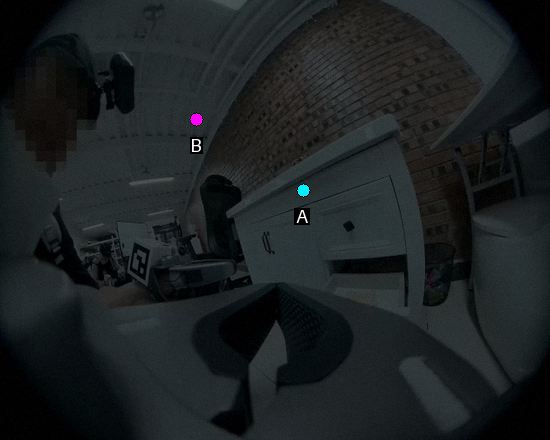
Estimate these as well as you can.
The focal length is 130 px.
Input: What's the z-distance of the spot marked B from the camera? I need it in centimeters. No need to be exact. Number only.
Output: 186
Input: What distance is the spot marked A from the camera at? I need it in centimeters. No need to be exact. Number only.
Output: 49
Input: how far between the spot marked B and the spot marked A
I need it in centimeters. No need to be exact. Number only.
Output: 270
